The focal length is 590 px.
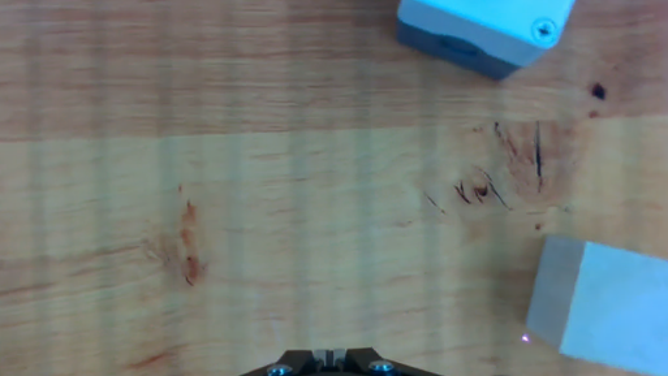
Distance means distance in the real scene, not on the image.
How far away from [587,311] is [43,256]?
0.314 meters

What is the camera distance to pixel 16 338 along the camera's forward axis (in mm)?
362

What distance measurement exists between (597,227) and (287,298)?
19.2 centimetres

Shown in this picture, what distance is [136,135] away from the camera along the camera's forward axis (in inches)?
14.25

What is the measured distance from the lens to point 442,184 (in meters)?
0.357

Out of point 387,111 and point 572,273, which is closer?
point 572,273

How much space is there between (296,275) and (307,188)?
0.177 feet

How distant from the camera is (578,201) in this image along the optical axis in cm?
35.5

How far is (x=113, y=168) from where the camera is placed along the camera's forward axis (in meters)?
0.362

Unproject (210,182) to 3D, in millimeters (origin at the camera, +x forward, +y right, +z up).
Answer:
(361, -76, 3)

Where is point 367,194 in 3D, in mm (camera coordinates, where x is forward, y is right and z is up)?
(358, 21, -4)

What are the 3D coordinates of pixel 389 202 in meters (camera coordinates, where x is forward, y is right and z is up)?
(0.358, 0.034, -0.009)

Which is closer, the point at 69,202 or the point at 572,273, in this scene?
the point at 572,273

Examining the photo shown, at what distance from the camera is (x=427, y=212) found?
1.172ft

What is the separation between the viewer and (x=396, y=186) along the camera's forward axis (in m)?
0.358

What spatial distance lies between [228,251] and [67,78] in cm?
14.4

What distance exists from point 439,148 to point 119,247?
205 mm

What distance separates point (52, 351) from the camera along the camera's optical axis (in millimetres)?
361

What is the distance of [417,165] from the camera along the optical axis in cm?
35.8

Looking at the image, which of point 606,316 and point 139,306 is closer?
point 606,316

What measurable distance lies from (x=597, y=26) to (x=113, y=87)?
0.293m
